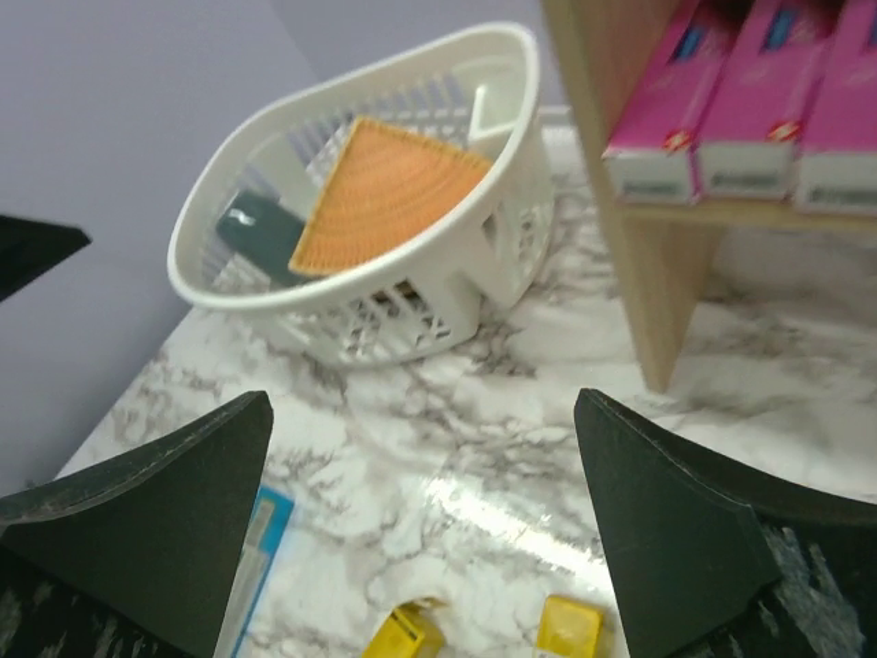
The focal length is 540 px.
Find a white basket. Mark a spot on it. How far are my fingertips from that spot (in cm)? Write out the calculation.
Where the fingertips would meet: at (420, 403), depth ≈ 14.9 cm
White basket: at (463, 89), depth ≈ 59.5 cm
Ahead = object depth − fingertip depth = 59.5 − 14.9 = 44.6 cm
Right of the fingertips ≈ 3.0 cm
Down from the fingertips ≈ -28.9 cm
Distance = √(ahead² + right² + down²) = √(44.6² + 3.0² + (-28.9)²) = 53.2 cm
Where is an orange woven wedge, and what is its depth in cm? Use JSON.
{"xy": [398, 178], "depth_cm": 60.3}
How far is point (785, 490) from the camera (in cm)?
7.8
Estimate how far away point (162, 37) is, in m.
0.710
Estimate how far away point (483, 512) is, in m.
0.432
